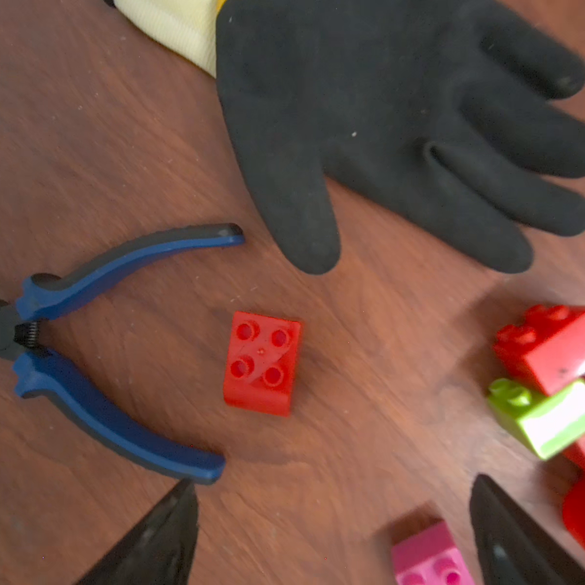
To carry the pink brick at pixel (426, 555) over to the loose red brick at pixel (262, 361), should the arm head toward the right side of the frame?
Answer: no
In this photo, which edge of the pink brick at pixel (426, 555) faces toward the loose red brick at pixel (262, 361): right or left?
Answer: left
